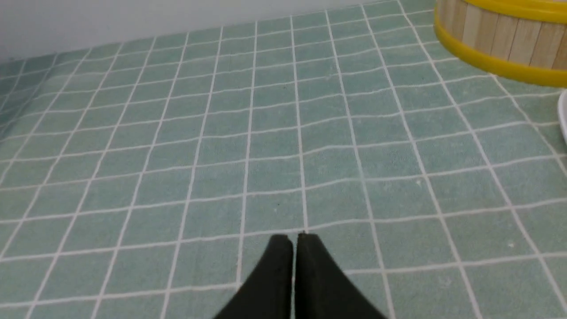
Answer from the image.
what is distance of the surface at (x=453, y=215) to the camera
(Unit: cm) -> 28.0 centimeters
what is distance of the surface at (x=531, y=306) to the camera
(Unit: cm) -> 22.9 centimeters
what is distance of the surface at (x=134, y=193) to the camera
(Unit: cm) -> 34.1 centimeters
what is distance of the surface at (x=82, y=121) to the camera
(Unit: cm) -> 43.5 centimeters
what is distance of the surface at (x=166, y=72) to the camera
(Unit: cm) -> 48.8 centimeters
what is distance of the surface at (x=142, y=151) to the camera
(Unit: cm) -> 38.1 centimeters
